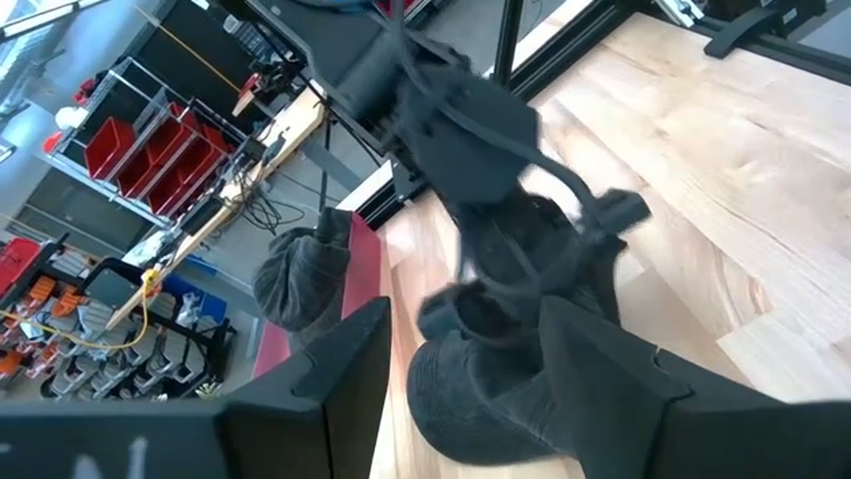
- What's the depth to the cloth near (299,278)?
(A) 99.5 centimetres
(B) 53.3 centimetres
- (B) 53.3 centimetres
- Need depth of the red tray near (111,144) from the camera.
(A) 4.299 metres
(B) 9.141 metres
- (A) 4.299 metres
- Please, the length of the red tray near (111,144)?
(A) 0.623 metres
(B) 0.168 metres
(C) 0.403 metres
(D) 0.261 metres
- (A) 0.623 metres
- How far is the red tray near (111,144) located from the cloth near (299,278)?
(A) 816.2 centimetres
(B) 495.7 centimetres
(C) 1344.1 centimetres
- (B) 495.7 centimetres
